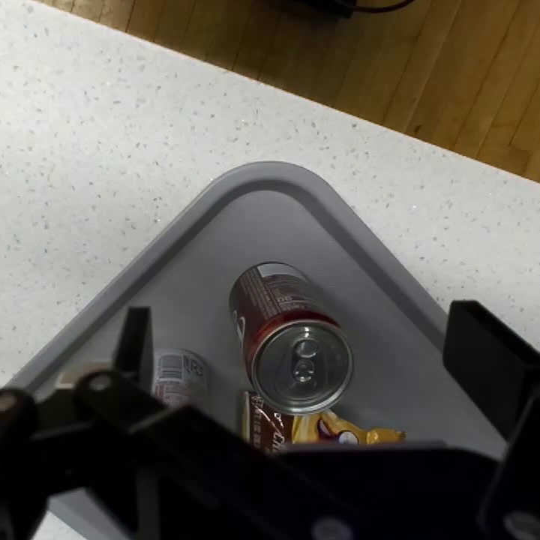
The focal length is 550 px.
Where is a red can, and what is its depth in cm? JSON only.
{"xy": [296, 351], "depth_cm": 27.9}
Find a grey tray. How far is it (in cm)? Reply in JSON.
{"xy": [269, 214], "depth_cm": 36.5}
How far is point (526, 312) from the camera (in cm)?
39.6
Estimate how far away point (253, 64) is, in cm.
115.5
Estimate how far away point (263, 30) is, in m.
1.138
